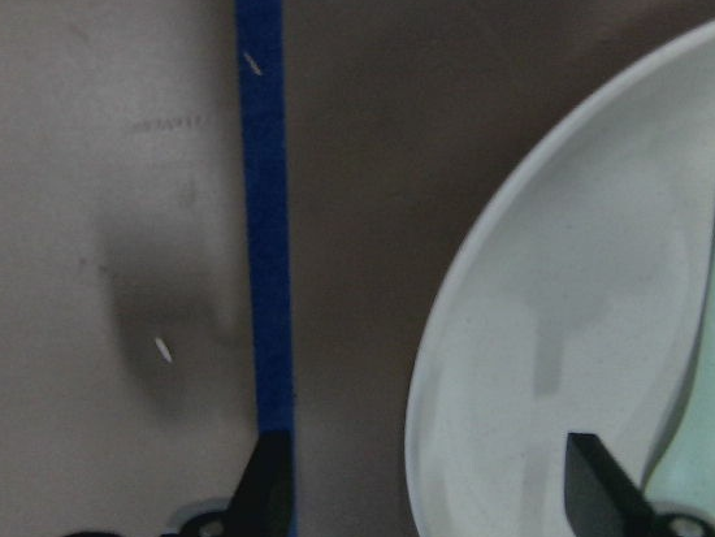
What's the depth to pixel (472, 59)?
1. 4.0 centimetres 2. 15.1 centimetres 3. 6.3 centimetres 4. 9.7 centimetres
2.
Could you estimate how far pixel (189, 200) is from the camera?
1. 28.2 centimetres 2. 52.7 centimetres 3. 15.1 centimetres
3.
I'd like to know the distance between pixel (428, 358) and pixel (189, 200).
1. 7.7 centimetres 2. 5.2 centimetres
1.
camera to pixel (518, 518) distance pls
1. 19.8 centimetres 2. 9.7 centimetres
1.
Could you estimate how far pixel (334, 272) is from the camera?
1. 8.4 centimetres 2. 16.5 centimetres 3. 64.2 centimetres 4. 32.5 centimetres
2.
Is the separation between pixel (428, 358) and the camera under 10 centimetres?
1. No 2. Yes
1.
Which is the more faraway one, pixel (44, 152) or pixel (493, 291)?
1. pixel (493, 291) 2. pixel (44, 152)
1.
